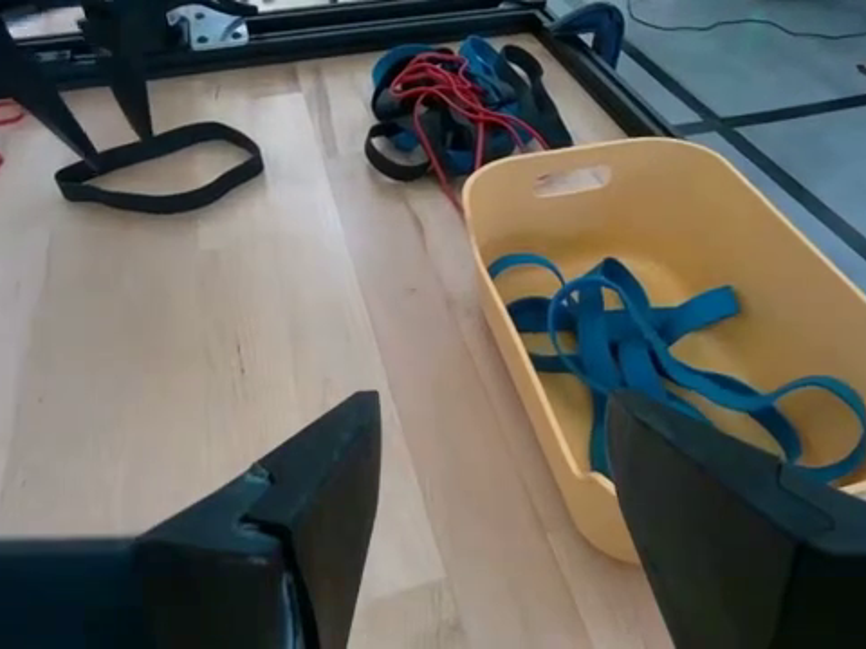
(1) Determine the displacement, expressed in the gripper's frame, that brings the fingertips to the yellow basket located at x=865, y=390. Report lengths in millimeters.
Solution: Right: 172 millimeters, down: 57 millimeters and forward: 122 millimeters
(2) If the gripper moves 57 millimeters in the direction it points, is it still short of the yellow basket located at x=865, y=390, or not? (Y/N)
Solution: Y
